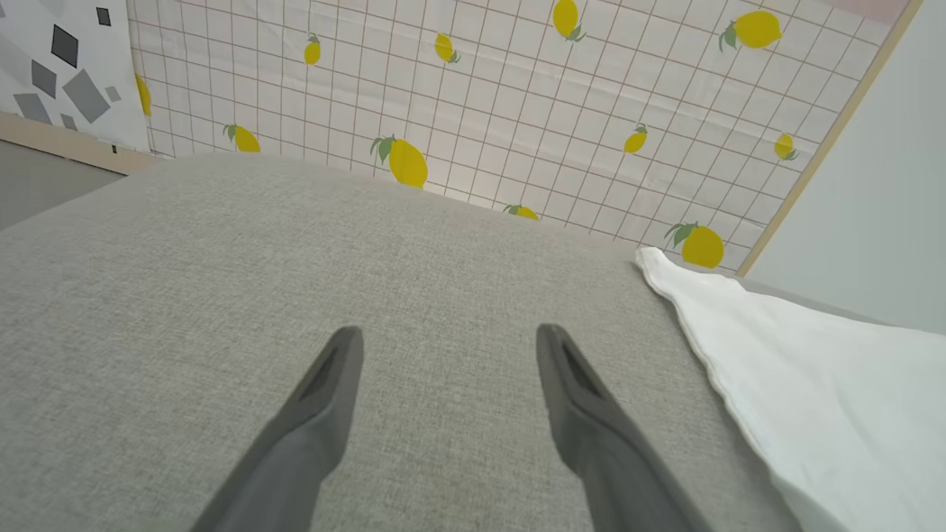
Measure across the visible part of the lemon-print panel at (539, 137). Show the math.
True span ≈ 127.5 cm
Endpoints: (150, 137), (826, 137)
Span in the image = 826 - 150 = 676 px
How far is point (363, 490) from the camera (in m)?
0.139
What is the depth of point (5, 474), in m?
0.124
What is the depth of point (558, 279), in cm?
26.8
